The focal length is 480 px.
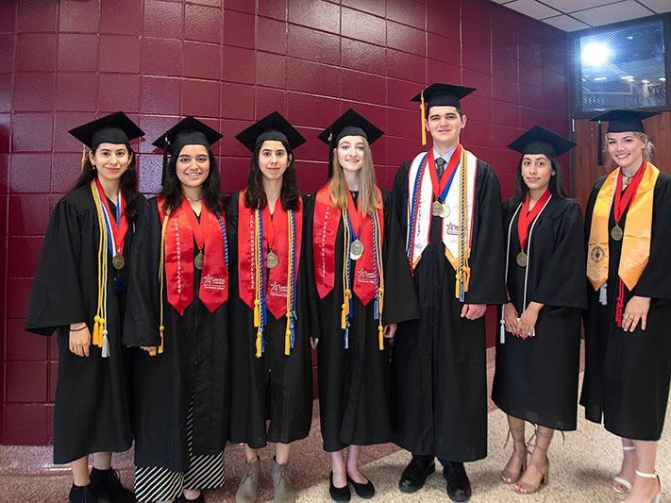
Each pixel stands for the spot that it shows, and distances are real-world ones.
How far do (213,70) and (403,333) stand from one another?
6.71 feet

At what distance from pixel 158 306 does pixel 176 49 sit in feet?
5.64

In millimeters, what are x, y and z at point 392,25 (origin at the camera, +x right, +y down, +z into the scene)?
(452, -1795, 3835)

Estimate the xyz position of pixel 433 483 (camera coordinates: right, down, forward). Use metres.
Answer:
(0.51, 1.21, 2.51)

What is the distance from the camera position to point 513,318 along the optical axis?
2426mm

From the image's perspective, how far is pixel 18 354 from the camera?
9.47ft

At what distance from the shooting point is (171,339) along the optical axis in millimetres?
2201

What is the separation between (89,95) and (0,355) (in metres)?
1.63

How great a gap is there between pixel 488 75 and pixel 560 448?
3.25 m

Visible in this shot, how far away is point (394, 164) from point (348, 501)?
2499 mm

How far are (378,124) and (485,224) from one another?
171cm

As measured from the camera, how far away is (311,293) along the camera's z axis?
7.73ft

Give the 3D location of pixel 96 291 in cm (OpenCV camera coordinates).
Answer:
(-108, 18, 220)

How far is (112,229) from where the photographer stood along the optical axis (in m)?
2.24

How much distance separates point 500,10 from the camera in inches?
179

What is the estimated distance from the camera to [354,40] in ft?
11.9

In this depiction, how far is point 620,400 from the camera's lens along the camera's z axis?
2.25 metres

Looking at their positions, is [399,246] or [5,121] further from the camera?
[5,121]

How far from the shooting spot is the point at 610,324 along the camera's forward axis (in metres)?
2.32
